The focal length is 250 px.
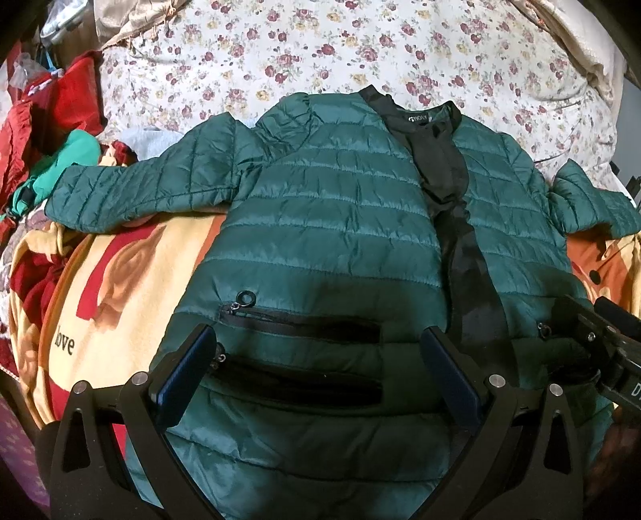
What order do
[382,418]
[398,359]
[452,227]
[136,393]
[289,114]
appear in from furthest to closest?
[289,114] → [452,227] → [398,359] → [382,418] → [136,393]

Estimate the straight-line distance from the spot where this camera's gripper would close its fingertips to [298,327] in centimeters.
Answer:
3.2

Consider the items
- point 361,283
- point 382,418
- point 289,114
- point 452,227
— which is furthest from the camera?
point 289,114

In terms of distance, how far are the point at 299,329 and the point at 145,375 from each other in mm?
105

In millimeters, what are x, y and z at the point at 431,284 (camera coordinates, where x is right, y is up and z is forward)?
(91, -17, 182)

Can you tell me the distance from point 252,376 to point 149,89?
0.621 m

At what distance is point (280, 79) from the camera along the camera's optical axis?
13.66 inches

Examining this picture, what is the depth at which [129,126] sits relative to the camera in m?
0.388

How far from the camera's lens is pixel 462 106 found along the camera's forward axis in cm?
33.2

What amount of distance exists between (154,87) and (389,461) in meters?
0.701

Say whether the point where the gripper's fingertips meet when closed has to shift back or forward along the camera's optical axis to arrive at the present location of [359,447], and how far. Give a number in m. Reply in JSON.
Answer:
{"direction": "back", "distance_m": 0.024}

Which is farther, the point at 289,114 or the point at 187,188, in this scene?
the point at 289,114

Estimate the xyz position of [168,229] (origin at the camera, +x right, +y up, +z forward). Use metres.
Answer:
(-0.171, 0.038, 0.246)

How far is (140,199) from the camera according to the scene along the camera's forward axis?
0.233 meters

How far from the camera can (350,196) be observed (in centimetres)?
24.9

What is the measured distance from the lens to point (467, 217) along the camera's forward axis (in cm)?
23.6

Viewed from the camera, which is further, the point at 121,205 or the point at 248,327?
the point at 121,205

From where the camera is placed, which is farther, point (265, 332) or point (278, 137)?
point (278, 137)

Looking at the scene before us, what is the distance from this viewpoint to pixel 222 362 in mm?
141

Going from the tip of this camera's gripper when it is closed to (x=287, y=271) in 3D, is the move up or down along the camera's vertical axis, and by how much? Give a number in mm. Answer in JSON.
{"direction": "up", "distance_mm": 28}

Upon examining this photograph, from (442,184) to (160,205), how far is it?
326 millimetres

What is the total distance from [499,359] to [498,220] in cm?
18.3

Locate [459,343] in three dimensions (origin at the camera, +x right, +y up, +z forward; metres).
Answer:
(0.100, -0.057, 0.147)

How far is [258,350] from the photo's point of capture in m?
0.149

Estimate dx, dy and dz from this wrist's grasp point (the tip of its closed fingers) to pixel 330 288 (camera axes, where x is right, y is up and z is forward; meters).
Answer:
(0.009, 0.016, 0.048)

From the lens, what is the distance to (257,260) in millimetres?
193

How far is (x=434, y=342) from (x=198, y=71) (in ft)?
1.936
